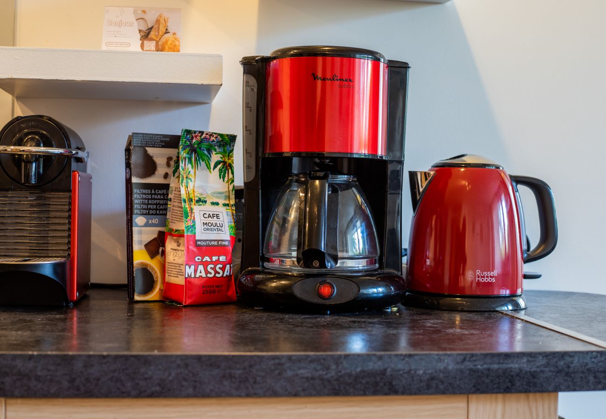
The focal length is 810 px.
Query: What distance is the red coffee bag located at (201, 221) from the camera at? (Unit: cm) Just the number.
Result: 109.0
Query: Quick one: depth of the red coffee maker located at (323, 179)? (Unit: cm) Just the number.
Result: 101.1
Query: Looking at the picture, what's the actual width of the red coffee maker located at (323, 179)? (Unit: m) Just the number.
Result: 0.202
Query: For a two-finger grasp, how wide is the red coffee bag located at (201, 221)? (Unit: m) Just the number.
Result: 0.093
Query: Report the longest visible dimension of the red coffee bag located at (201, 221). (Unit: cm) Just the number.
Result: 23.3
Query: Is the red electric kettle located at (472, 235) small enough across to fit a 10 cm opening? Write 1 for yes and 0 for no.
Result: 0
